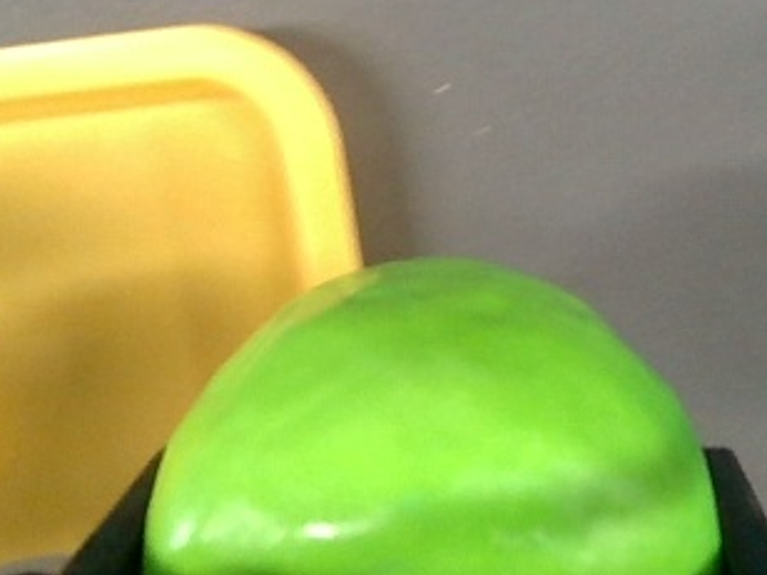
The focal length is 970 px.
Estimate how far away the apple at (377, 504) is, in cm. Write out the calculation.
Physical size: about 7.7 cm
Edge pixels: (150, 504), (715, 504)
Size in pixels = 715 - 150 = 565 px
Distance from the camera = focal length * physical size / size in pixels = 970 * 7.7 / 565 = 13.2 cm
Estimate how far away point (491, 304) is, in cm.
14.6
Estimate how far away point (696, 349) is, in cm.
30.4
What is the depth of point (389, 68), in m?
0.282
